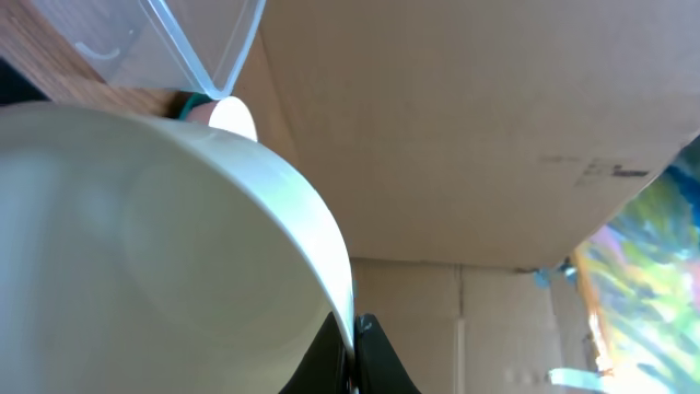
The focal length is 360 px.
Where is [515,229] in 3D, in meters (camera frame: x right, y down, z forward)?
(0.471, 0.088, 1.012)

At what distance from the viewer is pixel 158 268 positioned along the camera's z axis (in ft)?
0.409

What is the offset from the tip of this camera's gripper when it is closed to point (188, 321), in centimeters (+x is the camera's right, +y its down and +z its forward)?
(-5.9, 1.2, 3.5)

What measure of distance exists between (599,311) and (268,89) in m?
1.298

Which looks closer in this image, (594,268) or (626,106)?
(626,106)

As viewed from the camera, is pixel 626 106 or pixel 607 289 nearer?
pixel 626 106

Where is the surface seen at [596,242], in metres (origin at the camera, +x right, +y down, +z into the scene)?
(0.927, 0.165, 1.328)

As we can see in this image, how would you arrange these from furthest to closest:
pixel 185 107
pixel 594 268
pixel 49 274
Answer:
1. pixel 594 268
2. pixel 185 107
3. pixel 49 274

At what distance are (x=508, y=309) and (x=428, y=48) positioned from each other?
0.990 meters

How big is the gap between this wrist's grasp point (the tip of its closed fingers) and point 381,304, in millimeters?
1198

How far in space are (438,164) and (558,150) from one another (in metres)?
0.240

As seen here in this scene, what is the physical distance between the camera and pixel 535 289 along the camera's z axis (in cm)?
124.0

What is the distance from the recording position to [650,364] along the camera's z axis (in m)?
1.122

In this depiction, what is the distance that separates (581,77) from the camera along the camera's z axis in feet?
1.834

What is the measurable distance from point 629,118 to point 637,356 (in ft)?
3.080

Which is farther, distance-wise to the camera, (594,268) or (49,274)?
(594,268)

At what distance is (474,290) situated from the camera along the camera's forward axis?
124.6 cm

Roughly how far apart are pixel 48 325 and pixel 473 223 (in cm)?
100.3

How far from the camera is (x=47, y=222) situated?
106 mm

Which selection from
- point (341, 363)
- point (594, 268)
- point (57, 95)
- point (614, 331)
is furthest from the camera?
point (594, 268)

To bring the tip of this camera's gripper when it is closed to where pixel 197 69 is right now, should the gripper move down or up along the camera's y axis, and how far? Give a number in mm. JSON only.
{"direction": "up", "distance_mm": 121}

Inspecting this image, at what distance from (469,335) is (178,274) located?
3.991ft

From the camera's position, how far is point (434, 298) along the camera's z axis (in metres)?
1.240

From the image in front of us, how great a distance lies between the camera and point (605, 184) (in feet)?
2.570

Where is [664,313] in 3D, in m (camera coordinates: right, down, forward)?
(1.073, 0.393, 1.204)

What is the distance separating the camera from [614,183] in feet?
2.545

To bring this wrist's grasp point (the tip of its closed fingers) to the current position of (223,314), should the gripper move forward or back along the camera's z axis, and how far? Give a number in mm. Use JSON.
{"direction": "forward", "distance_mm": 33}
